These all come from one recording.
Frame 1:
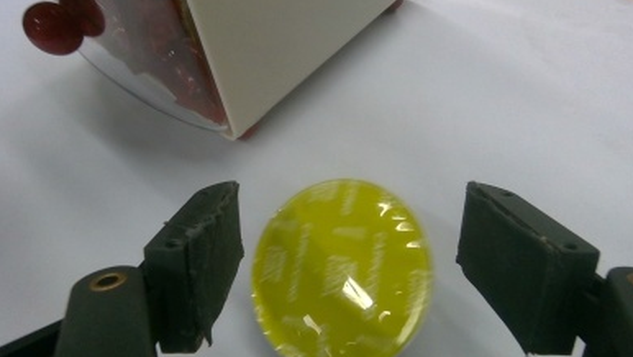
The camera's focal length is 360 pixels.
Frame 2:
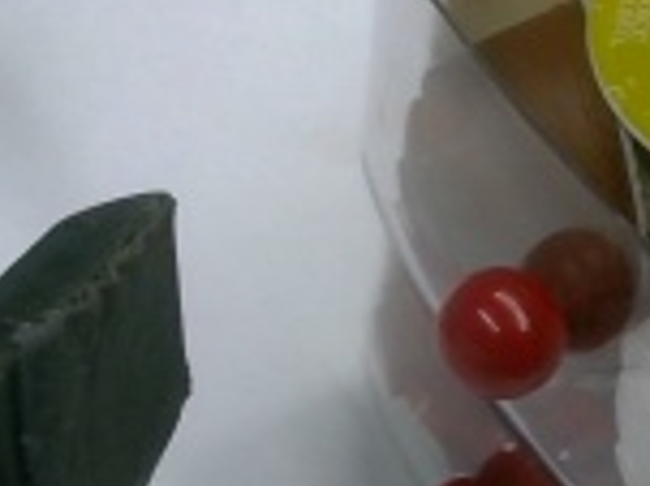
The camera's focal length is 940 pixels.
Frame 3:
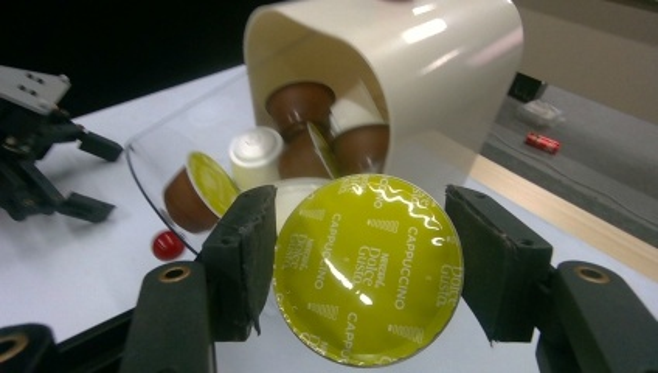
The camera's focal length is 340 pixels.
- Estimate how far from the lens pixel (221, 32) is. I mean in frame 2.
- 359 millimeters.
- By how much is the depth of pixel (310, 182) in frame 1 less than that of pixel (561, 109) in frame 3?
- 1605 millimeters.
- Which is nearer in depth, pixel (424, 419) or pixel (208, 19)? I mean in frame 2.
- Pixel (424, 419).
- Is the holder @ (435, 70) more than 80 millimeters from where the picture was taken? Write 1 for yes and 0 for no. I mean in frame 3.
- 1
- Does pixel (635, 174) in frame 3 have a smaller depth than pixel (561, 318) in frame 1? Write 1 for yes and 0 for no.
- 0
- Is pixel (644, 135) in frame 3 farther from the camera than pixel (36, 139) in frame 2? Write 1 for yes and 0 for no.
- 1
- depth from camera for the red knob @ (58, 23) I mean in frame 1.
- 121 millimeters.
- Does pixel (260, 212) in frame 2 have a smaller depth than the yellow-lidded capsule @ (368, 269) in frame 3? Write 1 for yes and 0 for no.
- 0
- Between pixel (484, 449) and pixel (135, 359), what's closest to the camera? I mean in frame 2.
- Pixel (135, 359).
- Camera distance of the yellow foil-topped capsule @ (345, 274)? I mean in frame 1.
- 94 millimeters.
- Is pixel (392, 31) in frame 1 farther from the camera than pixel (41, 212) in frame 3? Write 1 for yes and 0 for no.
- 0
